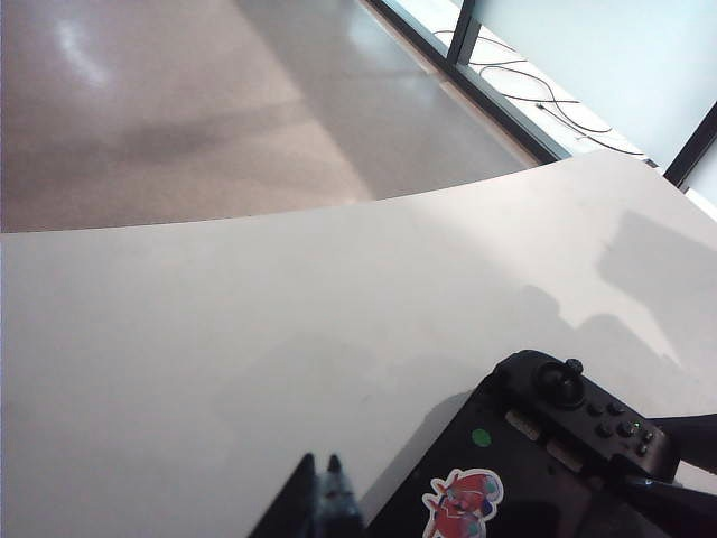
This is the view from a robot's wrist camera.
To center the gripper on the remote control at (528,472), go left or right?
Right.
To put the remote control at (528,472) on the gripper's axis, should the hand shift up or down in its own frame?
Down.
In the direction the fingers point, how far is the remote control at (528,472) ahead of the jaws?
11.7 cm.
